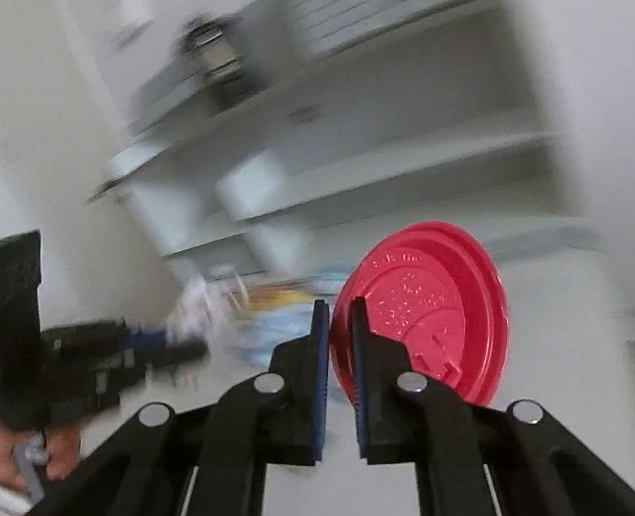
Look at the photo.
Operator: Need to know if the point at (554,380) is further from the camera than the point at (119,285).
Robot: No
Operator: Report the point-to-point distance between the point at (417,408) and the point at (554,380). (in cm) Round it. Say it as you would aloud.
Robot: Twenty-seven centimetres
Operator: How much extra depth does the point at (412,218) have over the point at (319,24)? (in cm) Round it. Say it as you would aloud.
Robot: Eighteen centimetres
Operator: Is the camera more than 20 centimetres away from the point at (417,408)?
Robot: No
